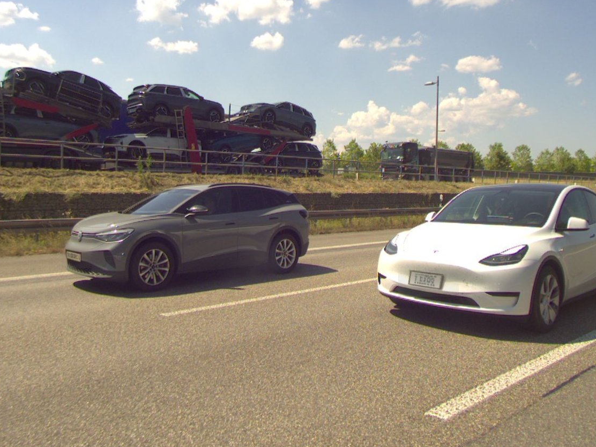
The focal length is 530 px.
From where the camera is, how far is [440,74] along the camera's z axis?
3324 cm

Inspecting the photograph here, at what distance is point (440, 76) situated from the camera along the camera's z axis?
3321cm

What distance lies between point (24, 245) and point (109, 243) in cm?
517

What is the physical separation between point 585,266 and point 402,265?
7.15 ft

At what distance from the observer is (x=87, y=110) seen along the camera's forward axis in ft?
65.5

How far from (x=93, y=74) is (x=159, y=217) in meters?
15.1

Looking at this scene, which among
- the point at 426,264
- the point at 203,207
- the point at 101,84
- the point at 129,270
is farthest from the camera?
the point at 101,84

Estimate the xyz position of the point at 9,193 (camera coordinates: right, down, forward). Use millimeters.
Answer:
(-8197, -794, 14452)

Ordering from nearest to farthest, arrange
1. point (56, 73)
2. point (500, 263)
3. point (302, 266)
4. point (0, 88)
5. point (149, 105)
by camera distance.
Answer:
1. point (500, 263)
2. point (302, 266)
3. point (0, 88)
4. point (56, 73)
5. point (149, 105)

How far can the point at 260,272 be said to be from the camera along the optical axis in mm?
9535

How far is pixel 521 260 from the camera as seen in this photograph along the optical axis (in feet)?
19.2

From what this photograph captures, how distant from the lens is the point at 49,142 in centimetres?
1881

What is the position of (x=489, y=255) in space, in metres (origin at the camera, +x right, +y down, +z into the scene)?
(2.06, 0.32, 5.99)

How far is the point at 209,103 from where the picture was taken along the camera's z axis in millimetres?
24402

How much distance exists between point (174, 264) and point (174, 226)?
1.86 ft

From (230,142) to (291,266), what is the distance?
53.7 feet

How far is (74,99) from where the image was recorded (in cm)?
1942

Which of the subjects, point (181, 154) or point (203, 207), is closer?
point (203, 207)

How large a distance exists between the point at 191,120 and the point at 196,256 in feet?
52.2

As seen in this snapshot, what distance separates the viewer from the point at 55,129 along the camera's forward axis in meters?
19.3

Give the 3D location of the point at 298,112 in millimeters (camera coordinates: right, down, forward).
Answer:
(24, -5773, 28545)

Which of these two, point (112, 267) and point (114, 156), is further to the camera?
point (114, 156)

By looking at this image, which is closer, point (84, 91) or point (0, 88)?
point (0, 88)
